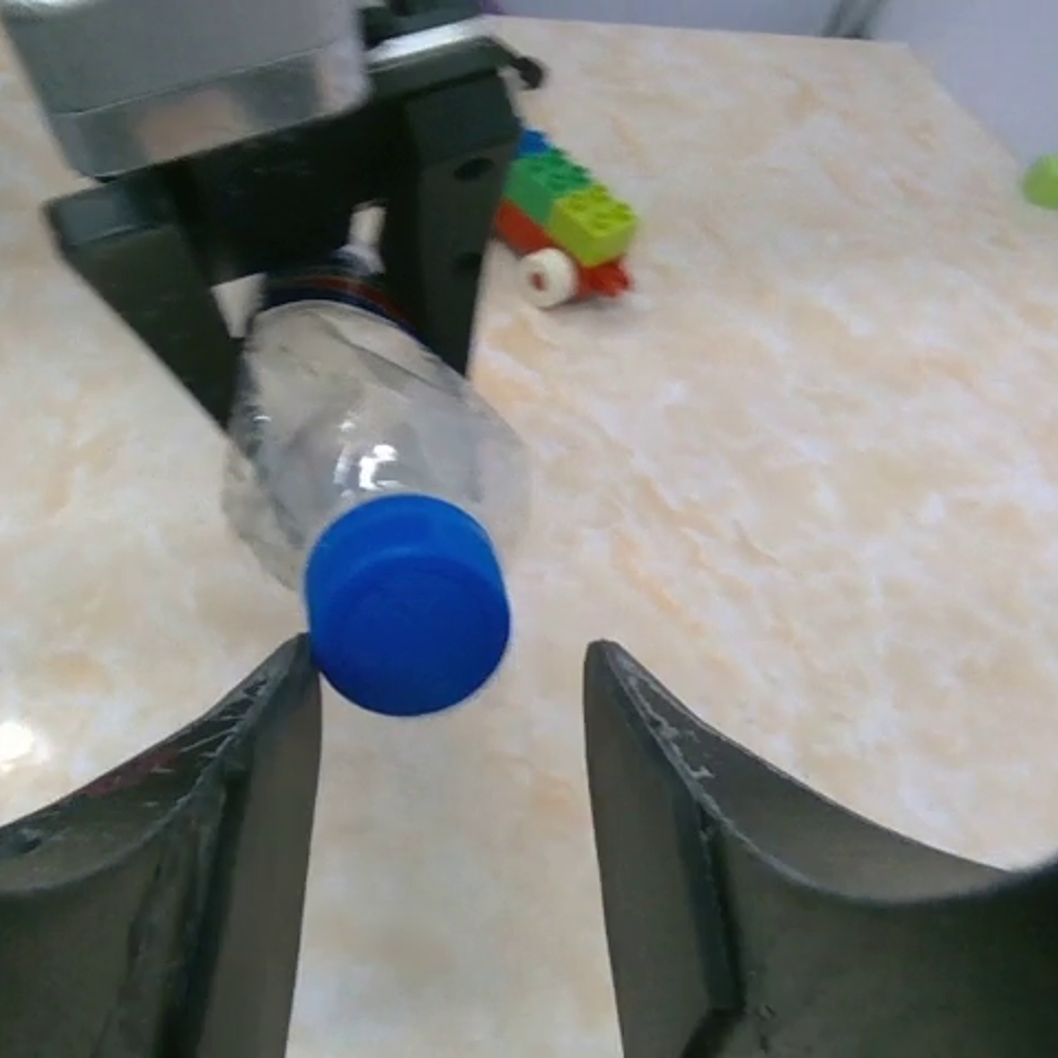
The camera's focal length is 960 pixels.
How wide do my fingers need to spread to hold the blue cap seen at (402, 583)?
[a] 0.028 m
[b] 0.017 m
a
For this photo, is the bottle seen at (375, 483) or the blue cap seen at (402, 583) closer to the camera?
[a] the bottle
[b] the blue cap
b
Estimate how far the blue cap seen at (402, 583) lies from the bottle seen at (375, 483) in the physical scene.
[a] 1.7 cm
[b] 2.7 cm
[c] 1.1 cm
b
